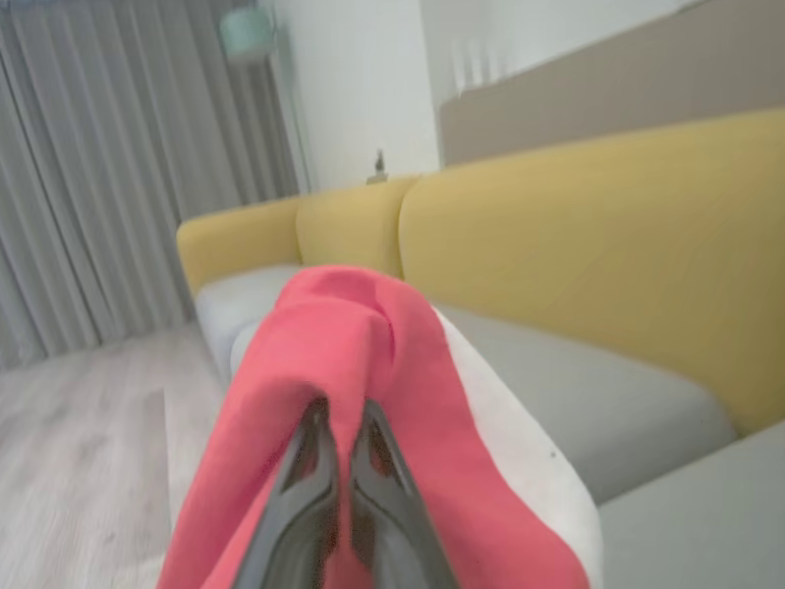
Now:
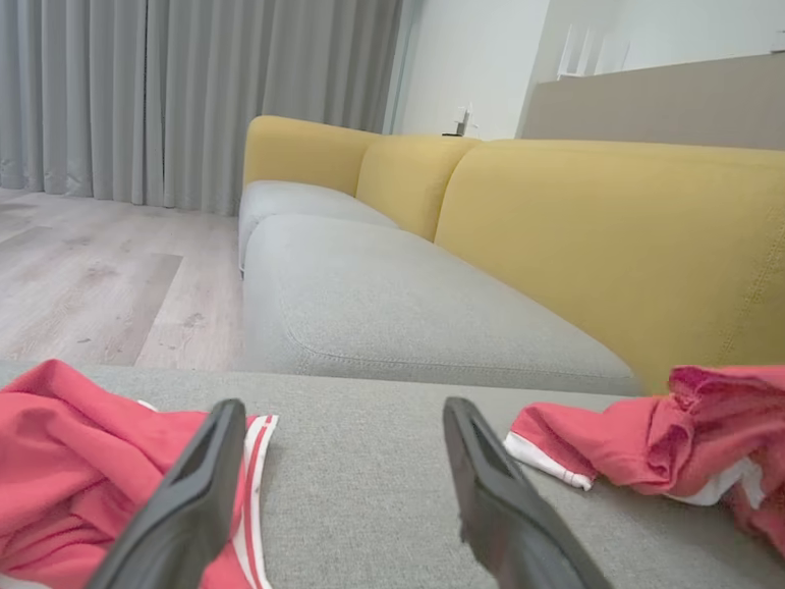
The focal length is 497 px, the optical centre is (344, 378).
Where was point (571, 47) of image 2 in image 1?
[461, 60]
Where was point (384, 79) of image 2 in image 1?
[281, 141]
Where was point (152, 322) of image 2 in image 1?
[167, 485]
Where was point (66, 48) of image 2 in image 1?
out of view
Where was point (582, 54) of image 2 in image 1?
[474, 63]
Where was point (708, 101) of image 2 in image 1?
[632, 74]
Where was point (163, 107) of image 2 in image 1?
[85, 247]
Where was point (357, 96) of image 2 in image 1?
[263, 165]
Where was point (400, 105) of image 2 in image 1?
[307, 160]
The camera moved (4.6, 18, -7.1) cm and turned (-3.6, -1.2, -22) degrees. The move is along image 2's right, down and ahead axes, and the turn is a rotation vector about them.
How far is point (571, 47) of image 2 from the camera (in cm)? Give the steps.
Same point in image 1: (461, 60)
Lens distortion: too large to triangulate
Depth by eye ≈ 165.8 cm
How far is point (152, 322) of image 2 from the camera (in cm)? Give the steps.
Same point in image 1: (167, 485)
Lens distortion: small
Without the rotation = (167, 485) rotated by (3.6, 1.2, 22) degrees = (159, 382)
Shift in y = 382 - 322 = 60 px
Pixels from centre = 382 - 378 = 4 px
Depth = (focal length · move down - pixels from centre · move ahead) / shift = (497 · 18 - 4 · (-7.1)) / 60 = (8946 - (-28.4)) / 60 = 8974.4 / 60 = 149.6 cm
